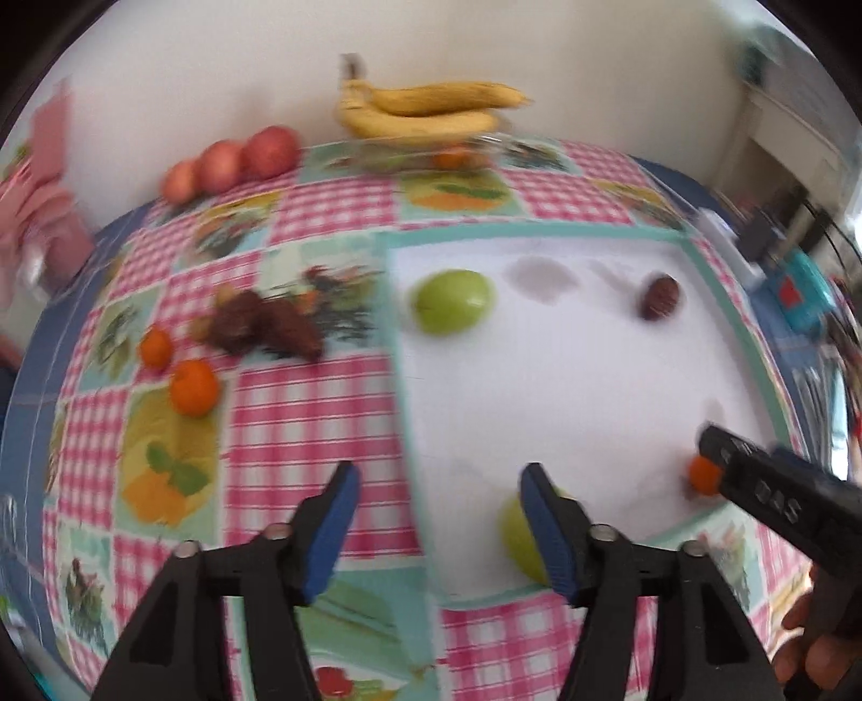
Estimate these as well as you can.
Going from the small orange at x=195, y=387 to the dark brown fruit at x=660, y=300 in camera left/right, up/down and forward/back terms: 31.5 cm to the right, 6.4 cm up and 3.4 cm forward.
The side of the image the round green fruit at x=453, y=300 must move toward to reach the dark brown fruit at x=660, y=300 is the right.
